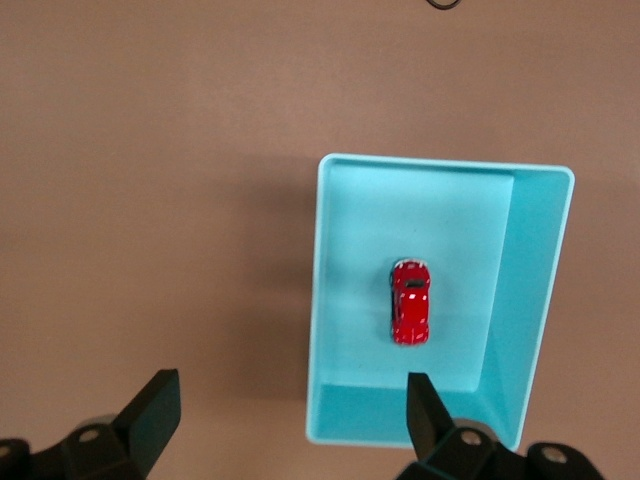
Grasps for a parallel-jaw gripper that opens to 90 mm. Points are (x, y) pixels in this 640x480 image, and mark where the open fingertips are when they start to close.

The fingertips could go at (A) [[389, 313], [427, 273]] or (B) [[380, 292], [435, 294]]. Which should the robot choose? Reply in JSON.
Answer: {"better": "B", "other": "slips"}

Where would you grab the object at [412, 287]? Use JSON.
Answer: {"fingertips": [[383, 299], [432, 299]]}

